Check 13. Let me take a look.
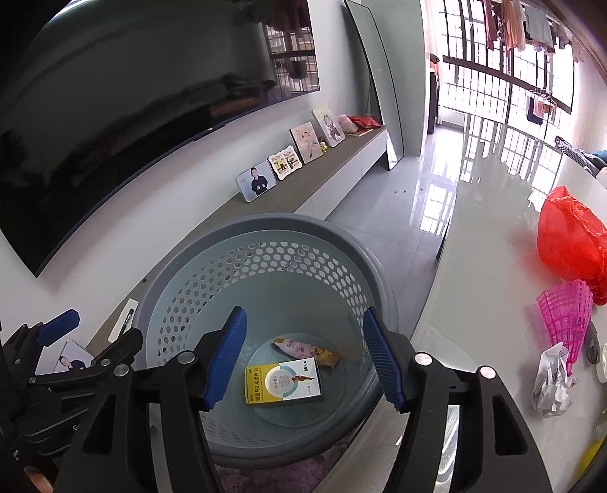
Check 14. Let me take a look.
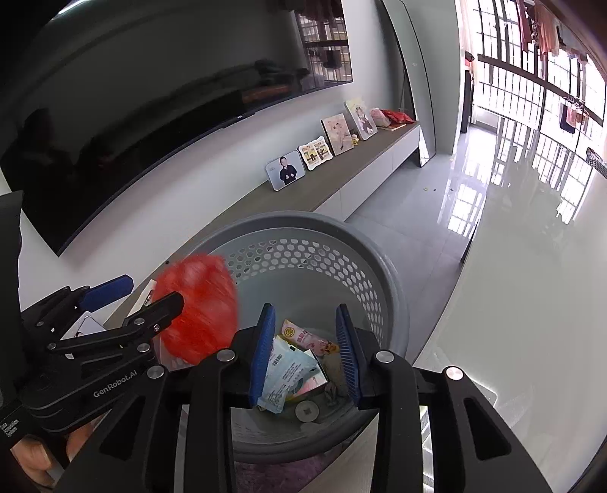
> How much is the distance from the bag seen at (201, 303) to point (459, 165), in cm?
Approx. 220.7cm.
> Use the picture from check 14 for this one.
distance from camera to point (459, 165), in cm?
Approx. 159.7cm.
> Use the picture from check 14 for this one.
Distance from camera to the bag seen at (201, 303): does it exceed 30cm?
No.
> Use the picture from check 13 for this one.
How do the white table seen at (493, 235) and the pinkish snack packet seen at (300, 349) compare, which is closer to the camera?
The white table.
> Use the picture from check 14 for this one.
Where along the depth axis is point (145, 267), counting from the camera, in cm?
Approx. 70.6cm.
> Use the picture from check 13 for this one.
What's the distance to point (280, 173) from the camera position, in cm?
Approx. 98.1cm.
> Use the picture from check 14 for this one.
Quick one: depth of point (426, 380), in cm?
Approx. 6.9cm.
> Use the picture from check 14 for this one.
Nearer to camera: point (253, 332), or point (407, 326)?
Point (253, 332).
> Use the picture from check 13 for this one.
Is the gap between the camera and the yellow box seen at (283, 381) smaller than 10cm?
No.
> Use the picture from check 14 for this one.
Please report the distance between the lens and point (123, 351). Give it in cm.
Approx. 8.1cm.
